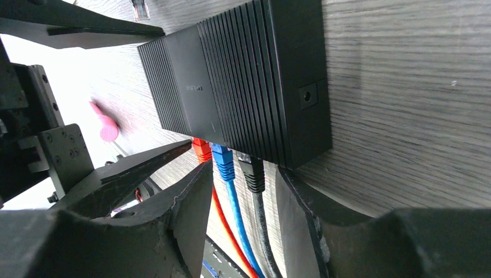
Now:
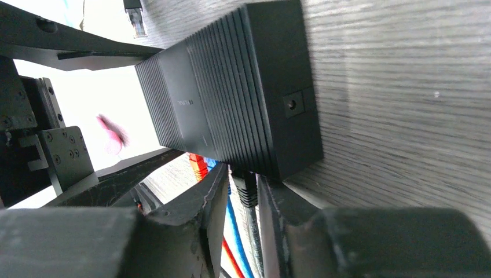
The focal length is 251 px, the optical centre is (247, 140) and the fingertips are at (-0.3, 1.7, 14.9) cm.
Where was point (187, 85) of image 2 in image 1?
[197, 71]
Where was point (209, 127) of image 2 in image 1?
[219, 114]
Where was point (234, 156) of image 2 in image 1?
[245, 144]
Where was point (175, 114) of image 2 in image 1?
[181, 99]
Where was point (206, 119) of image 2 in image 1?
[216, 105]
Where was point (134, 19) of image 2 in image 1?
[136, 1]
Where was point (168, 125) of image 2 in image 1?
[172, 109]
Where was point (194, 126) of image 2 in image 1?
[202, 112]
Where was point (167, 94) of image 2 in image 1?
[173, 77]
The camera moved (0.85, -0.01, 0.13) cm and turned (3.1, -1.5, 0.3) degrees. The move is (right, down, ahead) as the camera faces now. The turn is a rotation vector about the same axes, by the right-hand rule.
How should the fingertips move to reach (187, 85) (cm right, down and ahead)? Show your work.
Match in image 1: (197, 71)
Lens distortion: small
With the camera's turn undone = (197, 71) rotated by (-3.1, 1.5, -0.3) degrees = (204, 86)
Parallax in x = 204 - 187 = 17 px
Pixels from centre = 204 - 247 = -43 px
Depth = (focal length * move right - pixels from centre * move ahead) / parallax = (251 * 0.85 - (-43) * 0.13) / 17 = (213.35 - (-5.59)) / 17 = 218.94 / 17 = 12.9 cm
Right of the camera = (x - centre x) * depth / focal length = (187 - 247) * 12.9 / 251 = -3.1 cm
Down from the camera = (y - centre y) * depth / focal length = (85 - 140) * 12.9 / 251 = -2.8 cm
From the fingertips = (right, down, depth) - fingertips = (-3.1, -2.8, 12.9) - (-0.3, 1.7, 14.9) = (-2.8, -4.5, -2.0) cm
Is that point where the fingertips would close? no
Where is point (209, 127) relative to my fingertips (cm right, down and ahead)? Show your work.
Match in image 1: (219, 114)
Lens distortion: small
With the camera's turn undone = (219, 114) rotated by (-3.1, 1.5, -0.3) degrees = (226, 128)
Parallax in x = 226 - 209 = 17 px
Pixels from centre = 226 - 247 = -21 px
Depth = (focal length * move right - pixels from centre * move ahead) / parallax = (251 * 0.85 - (-21) * 0.13) / 17 = (213.35 - (-2.73)) / 17 = 216.08 / 17 = 12.7 cm
Right of the camera = (x - centre x) * depth / focal length = (209 - 247) * 12.7 / 251 = -1.9 cm
Down from the camera = (y - centre y) * depth / focal length = (127 - 140) * 12.7 / 251 = -0.7 cm
From the fingertips = (right, down, depth) - fingertips = (-1.9, -0.7, 12.7) - (-0.3, 1.7, 14.9) = (-1.6, -2.4, -2.2) cm
Is that point where the fingertips would close? no
